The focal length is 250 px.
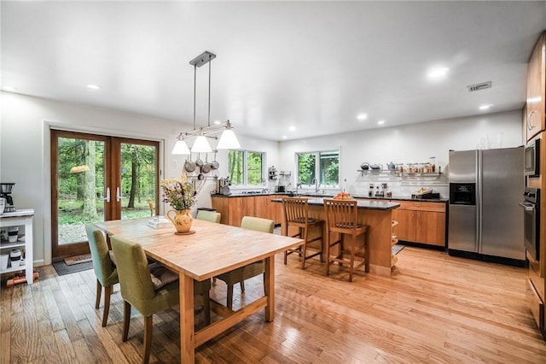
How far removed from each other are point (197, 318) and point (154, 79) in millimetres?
2676

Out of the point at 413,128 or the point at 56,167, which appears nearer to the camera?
the point at 56,167

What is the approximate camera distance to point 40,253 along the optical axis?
3664 millimetres

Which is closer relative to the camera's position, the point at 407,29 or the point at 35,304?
the point at 407,29

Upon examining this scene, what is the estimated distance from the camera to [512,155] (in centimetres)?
370

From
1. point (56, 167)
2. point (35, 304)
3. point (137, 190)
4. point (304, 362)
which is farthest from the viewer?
point (137, 190)

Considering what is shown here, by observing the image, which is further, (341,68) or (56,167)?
(56,167)

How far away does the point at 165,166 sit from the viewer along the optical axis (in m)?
4.96

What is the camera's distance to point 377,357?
1801mm

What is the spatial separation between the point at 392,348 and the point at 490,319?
1.16 meters

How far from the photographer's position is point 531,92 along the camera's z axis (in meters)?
2.43

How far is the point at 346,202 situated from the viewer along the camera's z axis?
3.14 meters

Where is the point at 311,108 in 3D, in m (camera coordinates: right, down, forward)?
(0.65, -1.24, 4.20)

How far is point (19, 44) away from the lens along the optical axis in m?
2.23

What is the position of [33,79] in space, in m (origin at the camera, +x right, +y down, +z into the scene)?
(-2.82, -1.21, 2.96)

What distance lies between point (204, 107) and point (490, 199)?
4765mm

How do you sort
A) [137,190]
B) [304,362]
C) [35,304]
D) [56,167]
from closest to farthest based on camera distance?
[304,362] → [35,304] → [56,167] → [137,190]

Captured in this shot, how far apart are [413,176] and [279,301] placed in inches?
165

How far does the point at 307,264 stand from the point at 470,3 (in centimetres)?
329

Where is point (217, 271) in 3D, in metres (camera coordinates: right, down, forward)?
(-0.33, 0.53, 1.49)

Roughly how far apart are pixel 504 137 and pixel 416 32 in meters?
3.69

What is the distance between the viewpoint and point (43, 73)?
9.19 feet

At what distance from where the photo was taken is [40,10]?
181cm
